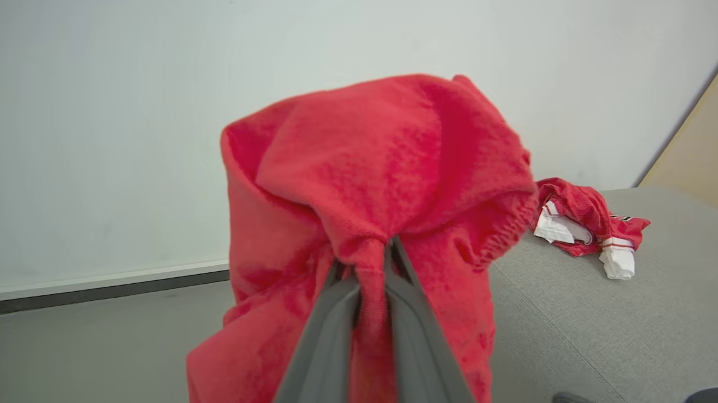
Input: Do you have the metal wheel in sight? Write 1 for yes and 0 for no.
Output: 0
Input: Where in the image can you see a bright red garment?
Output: (375, 168)
